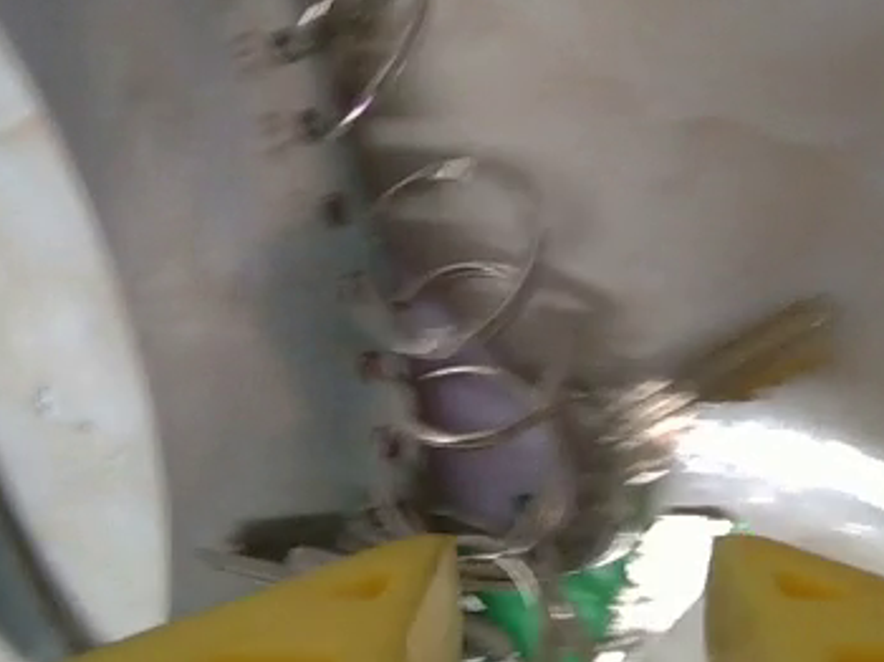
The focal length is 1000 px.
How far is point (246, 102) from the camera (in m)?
0.129
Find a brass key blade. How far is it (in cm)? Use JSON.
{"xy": [769, 342], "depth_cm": 11.1}
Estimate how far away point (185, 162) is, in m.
0.134
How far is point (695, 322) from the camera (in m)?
0.114
